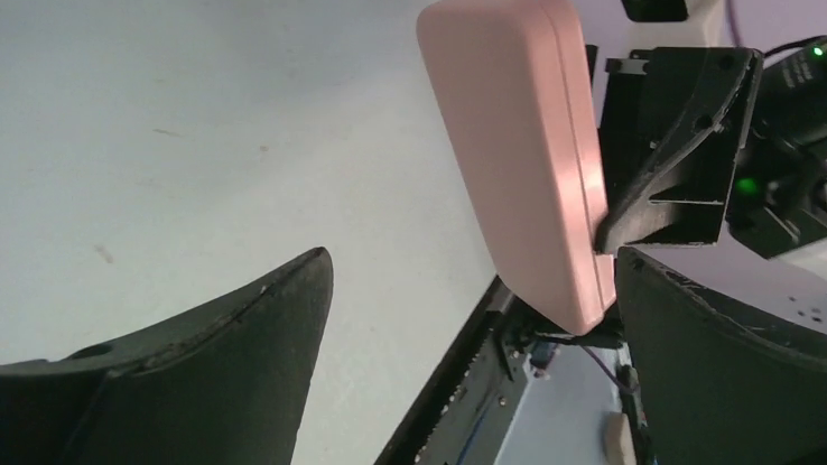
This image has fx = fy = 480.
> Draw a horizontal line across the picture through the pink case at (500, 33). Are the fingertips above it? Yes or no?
No.
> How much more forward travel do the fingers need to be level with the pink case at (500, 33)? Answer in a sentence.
Along the tool axis, the pink case at (500, 33) sits beyond the tool tip by 6.7cm.
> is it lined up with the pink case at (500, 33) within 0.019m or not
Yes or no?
no
